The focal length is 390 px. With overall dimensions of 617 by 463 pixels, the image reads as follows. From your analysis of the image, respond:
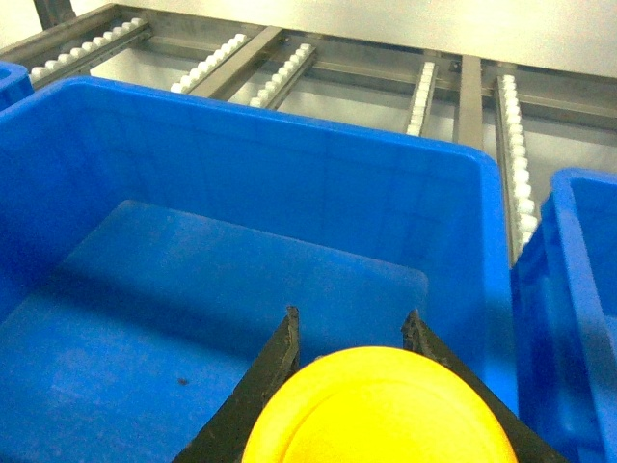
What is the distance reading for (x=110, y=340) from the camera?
0.378m

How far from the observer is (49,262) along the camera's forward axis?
420 mm

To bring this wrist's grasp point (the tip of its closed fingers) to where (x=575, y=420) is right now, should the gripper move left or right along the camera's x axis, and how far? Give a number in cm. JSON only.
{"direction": "right", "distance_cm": 11.7}

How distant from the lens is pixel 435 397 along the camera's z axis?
0.065 metres

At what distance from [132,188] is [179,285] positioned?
154mm

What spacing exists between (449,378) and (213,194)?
16.22 inches

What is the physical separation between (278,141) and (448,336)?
0.225 meters

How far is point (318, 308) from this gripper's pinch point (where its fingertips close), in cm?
30.5

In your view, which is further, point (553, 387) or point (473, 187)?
point (473, 187)

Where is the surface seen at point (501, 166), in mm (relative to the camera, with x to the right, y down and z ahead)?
(310, -131, 646)

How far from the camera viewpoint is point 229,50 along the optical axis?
87.5 centimetres

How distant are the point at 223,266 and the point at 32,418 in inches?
8.27

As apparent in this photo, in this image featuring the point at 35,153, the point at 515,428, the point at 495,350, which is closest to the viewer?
the point at 515,428

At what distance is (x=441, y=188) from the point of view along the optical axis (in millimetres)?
346

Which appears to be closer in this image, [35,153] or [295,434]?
[295,434]

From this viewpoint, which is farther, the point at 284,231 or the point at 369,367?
the point at 284,231

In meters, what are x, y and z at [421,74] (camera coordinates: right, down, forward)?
(0.223, -0.359, 0.817)

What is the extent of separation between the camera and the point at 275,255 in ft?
1.458

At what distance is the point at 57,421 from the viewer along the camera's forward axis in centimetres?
32.7

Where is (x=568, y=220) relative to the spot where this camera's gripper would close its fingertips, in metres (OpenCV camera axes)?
(0.167, -0.040, 0.169)

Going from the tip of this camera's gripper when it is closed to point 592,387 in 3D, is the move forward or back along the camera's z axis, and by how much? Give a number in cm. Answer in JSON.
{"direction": "forward", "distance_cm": 8.3}

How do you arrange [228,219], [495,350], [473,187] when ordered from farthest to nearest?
[228,219] → [473,187] → [495,350]

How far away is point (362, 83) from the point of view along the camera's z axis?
892 millimetres

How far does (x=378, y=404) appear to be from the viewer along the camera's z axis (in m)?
0.061

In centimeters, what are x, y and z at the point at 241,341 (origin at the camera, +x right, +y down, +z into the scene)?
(-7.2, 9.5, 37.9)

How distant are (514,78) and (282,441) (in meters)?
0.953

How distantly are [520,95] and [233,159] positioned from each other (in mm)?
720
